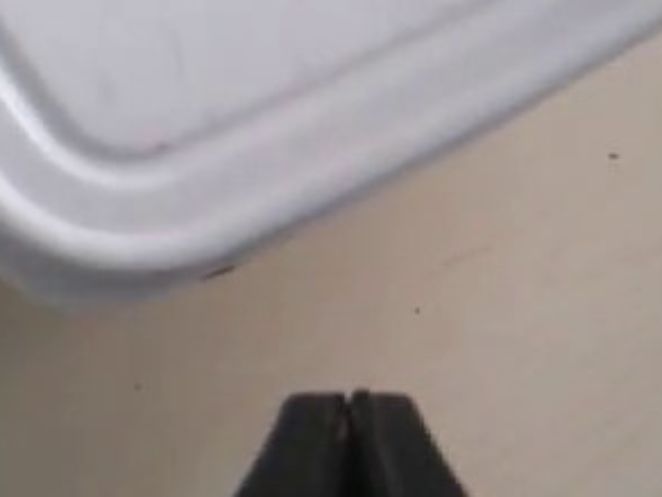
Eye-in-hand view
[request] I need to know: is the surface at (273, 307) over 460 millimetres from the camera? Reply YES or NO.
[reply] NO.
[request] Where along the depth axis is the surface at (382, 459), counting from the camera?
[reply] Roughly 100 millimetres from the viewpoint.
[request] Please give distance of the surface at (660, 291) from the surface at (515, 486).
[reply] I'd say 51 millimetres.
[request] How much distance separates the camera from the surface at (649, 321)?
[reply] Roughly 236 millimetres.
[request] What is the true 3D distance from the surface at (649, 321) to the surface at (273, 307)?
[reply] 83 millimetres
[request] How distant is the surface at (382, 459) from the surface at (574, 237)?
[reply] 137 millimetres
